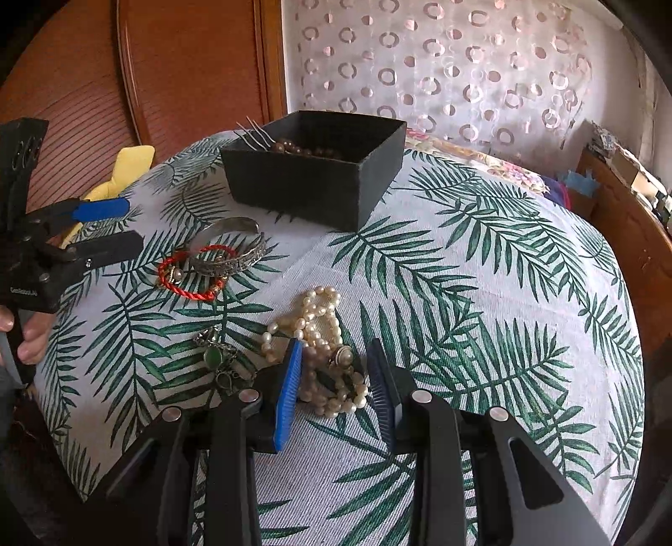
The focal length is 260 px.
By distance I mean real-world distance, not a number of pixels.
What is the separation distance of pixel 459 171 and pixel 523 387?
248mm

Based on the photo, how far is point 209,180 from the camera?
264mm

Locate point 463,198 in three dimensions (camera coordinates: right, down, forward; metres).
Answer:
(0.126, -0.084, 0.222)

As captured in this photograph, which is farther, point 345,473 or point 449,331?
point 449,331

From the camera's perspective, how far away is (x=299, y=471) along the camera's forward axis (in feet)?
0.301

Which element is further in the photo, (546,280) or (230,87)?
(230,87)

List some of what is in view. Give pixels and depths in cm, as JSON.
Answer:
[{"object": "palm-leaf tablecloth", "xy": [483, 294], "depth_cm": 14.9}]

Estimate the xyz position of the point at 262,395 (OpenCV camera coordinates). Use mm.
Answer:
(-24, 37, 79)

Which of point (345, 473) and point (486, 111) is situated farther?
point (486, 111)

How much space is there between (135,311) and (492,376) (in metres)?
0.235

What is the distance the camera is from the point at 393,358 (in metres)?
0.126

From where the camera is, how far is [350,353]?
12.3 centimetres

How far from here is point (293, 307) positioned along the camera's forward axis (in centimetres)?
14.8

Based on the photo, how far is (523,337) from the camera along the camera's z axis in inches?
4.98

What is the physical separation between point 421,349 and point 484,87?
2011mm

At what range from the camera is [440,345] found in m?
0.129

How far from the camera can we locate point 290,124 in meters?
0.243

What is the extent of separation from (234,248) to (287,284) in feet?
0.191
